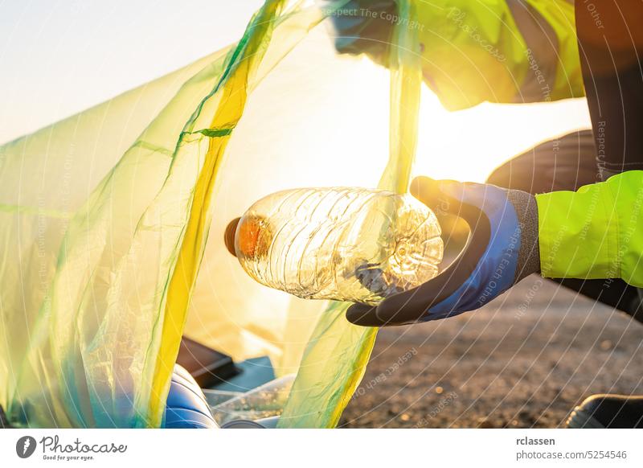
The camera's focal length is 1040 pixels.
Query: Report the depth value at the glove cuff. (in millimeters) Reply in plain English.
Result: The z-distance from the camera to the glove cuff is 921 mm.
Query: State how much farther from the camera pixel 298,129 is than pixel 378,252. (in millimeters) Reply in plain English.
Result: Compared with pixel 378,252, pixel 298,129 is farther from the lens by 199 mm.
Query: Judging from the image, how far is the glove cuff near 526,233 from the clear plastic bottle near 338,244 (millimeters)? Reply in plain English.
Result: The distance from the glove cuff near 526,233 to the clear plastic bottle near 338,244 is 176 mm.
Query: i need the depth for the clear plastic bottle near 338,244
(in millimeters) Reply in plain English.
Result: In camera coordinates, the clear plastic bottle near 338,244 has a depth of 983 mm.
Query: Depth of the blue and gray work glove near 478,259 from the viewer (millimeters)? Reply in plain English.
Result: The estimated depth of the blue and gray work glove near 478,259 from the camera is 914 mm.
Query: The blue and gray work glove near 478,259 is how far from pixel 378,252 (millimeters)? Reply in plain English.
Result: As the crow flies, pixel 378,252 to the blue and gray work glove near 478,259 is 106 mm.
